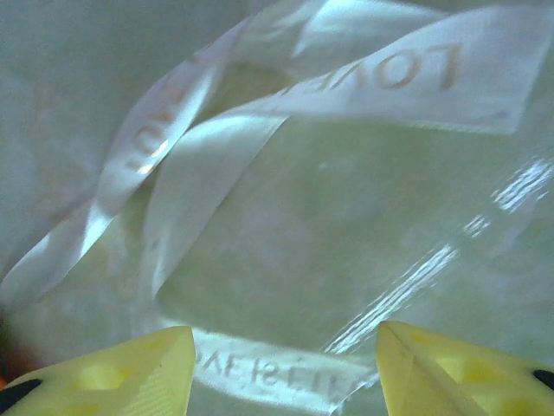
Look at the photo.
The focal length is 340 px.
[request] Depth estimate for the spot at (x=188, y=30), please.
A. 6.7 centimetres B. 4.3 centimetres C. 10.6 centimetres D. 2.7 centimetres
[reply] C.
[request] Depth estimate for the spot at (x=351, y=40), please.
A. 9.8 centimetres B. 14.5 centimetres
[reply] A.
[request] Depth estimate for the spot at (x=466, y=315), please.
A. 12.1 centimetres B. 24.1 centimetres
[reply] A.
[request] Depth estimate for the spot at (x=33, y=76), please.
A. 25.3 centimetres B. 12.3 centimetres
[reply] B.
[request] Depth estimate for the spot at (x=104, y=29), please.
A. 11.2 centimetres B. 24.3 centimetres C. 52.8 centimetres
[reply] A.
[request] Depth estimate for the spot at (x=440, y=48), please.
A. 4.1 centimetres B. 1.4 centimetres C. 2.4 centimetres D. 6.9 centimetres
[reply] D.
